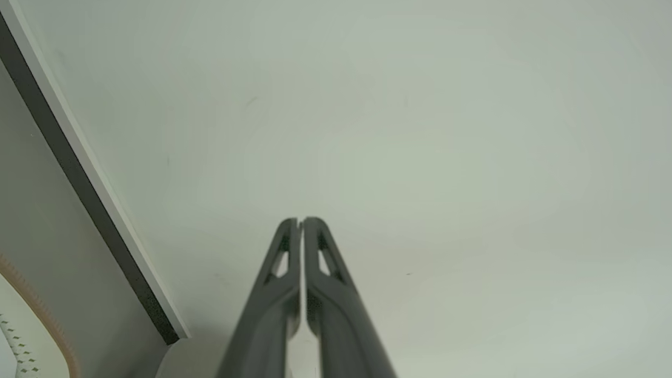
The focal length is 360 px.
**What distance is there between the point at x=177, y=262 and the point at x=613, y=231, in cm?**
86.0 cm

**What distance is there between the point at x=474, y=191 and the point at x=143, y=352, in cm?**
77.7 cm

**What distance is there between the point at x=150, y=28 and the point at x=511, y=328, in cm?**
93.8 cm

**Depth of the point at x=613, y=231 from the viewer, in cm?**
72.5 cm

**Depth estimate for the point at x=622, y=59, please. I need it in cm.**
57.1 cm

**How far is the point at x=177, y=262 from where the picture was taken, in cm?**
73.0 cm

